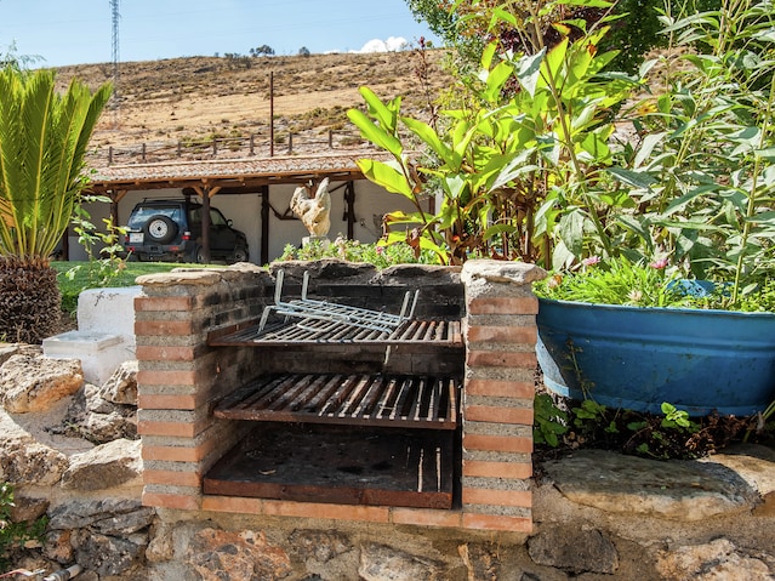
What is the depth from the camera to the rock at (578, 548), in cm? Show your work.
Opposite edges: (526, 548), (617, 551)
Real span parallel to the image plane ≈ 27.8 cm
Span in pixels = sqrt((617 - 526)^2 + (551 - 548)^2) = 91 px
Focal length ≈ 600 px
Depth = focal length * real span / span in pixels = 600 * 27.8 / 91 = 183.3 cm
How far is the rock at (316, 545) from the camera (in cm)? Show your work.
Opposite edges: (289, 540), (351, 546)
Real span parallel to the image plane ≈ 21.2 cm
Span in pixels = sqrt((351 - 289)^2 + (546 - 540)^2) = 62 px
Depth = focal length * real span / span in pixels = 600 * 21.2 / 62 = 205.2 cm
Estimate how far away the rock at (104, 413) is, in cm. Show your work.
Opposite edges: (64, 421), (136, 421)
Real span parallel to the image plane ≈ 32.3 cm
Span in pixels = 136 - 64 = 72 px
Depth = focal length * real span / span in pixels = 600 * 32.3 / 72 = 269.2 cm
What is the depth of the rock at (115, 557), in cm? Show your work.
Opposite edges: (75, 553), (144, 556)
Real span parallel to the image plane ≈ 26.1 cm
Span in pixels = sqrt((144 - 75)^2 + (556 - 553)^2) = 69 px
Depth = focal length * real span / span in pixels = 600 * 26.1 / 69 = 227.0 cm
